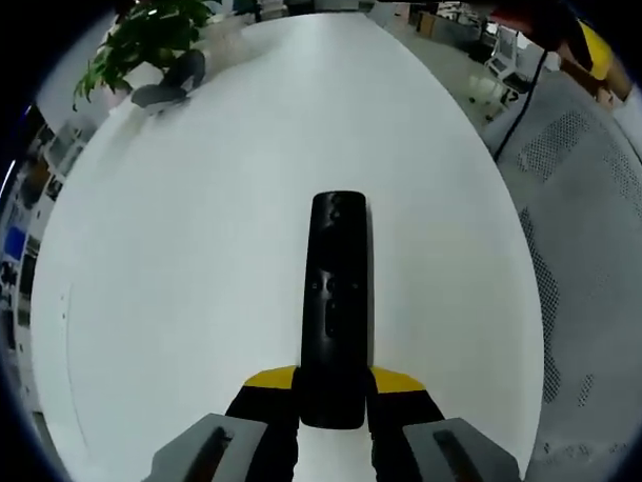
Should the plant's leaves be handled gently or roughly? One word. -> Gently
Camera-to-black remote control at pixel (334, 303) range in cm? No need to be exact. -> 12
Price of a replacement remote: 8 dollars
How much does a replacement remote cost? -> A replacement remote costs 8 dollars.
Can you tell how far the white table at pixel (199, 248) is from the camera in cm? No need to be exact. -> 17
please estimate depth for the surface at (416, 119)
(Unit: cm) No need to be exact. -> 21
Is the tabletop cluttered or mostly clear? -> Mostly clear
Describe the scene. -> A gripper with black and yellow fingertips is at one end of a dark handheld device on a white table. A leafy green plant stands at the far left, and a grey mesh surface is on the right. The background looks like a busy indoor workspace.
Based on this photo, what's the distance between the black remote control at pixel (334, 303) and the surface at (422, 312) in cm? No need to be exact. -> 6
